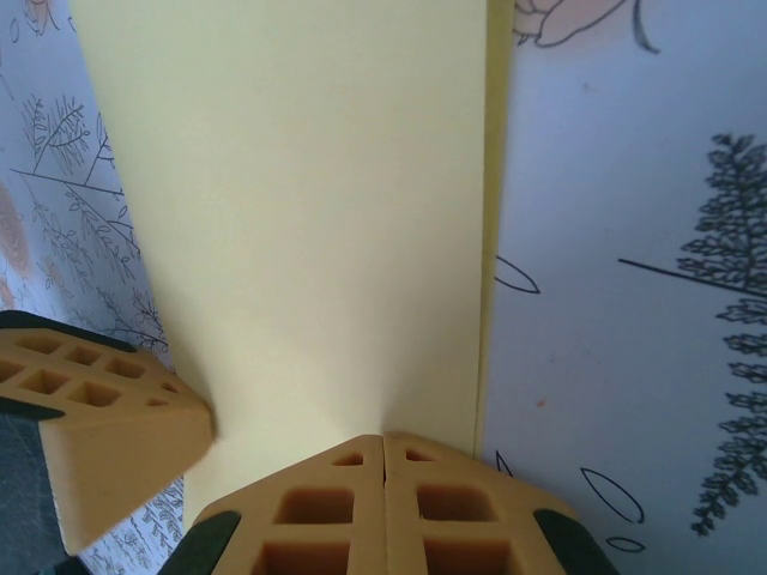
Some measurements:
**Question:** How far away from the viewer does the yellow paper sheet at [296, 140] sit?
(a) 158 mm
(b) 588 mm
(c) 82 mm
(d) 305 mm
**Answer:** (c) 82 mm

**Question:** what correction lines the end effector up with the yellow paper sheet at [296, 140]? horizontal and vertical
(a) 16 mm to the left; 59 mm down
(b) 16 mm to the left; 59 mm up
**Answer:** (b) 16 mm to the left; 59 mm up

